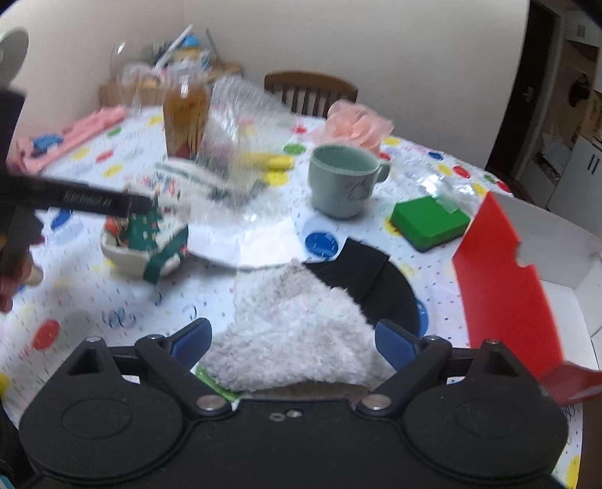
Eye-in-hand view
- If the camera pans right, does the green sponge leave the frame earlier or later than whatever is at the centre right now?
- Later
- To move the green sponge toward the middle of the image, do I slide it left or right?
- Left
